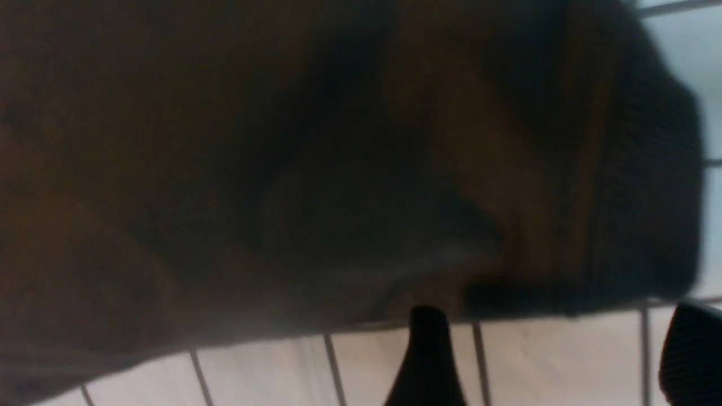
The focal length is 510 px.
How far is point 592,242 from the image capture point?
5.43 inches

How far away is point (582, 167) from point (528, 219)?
0.76 inches

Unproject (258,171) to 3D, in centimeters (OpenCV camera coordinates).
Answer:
(-3.2, -1.2, 14.7)

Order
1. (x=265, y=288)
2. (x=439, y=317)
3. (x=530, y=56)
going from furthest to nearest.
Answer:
(x=265, y=288) > (x=530, y=56) > (x=439, y=317)

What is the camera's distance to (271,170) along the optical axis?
146 millimetres

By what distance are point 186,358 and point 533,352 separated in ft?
0.378

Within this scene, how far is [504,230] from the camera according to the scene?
0.462ft

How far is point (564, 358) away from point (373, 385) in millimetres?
60

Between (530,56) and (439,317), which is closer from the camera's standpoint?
(439,317)

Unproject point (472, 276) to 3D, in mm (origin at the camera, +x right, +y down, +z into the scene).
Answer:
(29, 19, 147)

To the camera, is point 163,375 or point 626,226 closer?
point 626,226

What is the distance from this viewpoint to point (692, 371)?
0.321ft

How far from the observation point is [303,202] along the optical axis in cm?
14.8

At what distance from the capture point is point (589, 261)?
140 millimetres

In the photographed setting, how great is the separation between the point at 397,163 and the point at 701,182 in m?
0.077

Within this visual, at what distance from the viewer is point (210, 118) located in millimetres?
144

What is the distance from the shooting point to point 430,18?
12.6cm

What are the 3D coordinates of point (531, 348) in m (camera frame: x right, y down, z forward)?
(0.048, 0.041, 0.153)

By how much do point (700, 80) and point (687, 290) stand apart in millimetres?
55

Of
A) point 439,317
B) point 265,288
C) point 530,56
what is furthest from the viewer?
point 265,288

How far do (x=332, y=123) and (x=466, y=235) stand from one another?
4.9 centimetres

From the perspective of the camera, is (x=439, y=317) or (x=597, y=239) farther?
(x=597, y=239)

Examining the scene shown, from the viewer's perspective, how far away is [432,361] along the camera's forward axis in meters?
0.087
